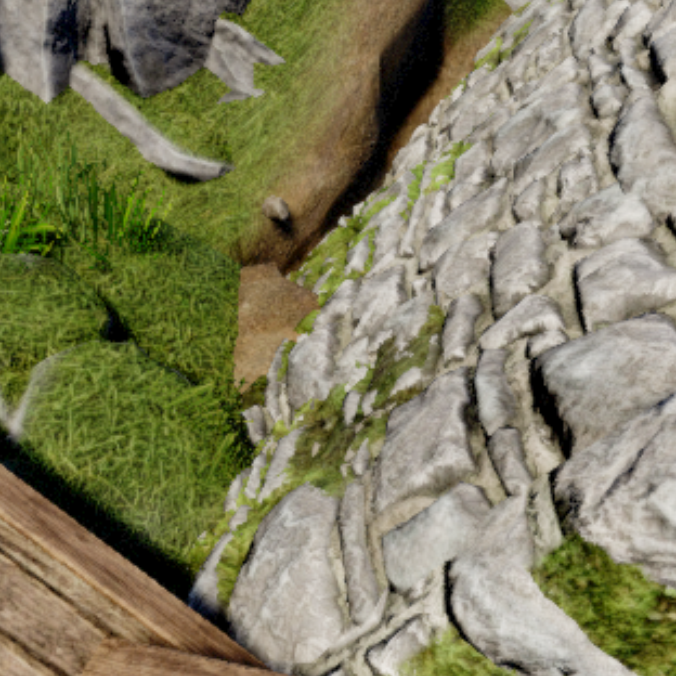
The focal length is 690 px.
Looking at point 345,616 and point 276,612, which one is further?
point 276,612

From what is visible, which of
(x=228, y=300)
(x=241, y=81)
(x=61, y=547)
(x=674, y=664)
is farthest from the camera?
(x=241, y=81)

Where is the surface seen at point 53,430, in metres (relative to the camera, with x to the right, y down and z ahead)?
(-1.51, 0.49, 3.47)

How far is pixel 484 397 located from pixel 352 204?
4349mm

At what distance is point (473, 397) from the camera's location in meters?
2.70

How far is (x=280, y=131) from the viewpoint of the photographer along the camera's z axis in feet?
20.4

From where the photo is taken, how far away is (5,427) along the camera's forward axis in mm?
3465

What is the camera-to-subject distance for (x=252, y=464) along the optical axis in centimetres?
383

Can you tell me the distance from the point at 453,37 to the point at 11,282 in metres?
5.42

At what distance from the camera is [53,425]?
3484mm

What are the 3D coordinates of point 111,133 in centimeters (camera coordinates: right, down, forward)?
(-202, -176, 615)

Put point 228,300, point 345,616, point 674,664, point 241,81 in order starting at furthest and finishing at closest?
point 241,81, point 228,300, point 345,616, point 674,664

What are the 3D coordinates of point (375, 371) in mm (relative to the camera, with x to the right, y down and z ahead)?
(175, 193, 3632)

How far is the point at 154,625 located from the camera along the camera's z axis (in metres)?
2.27

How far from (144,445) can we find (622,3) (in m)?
4.37

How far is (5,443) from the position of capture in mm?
3365

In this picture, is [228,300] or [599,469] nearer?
[599,469]

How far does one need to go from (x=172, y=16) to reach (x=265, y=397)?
3.35m

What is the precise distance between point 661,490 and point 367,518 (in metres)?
1.14

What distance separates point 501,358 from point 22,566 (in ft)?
6.11

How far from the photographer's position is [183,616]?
2373 mm

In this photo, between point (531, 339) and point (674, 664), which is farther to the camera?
point (531, 339)

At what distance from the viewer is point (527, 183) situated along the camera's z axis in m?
3.95
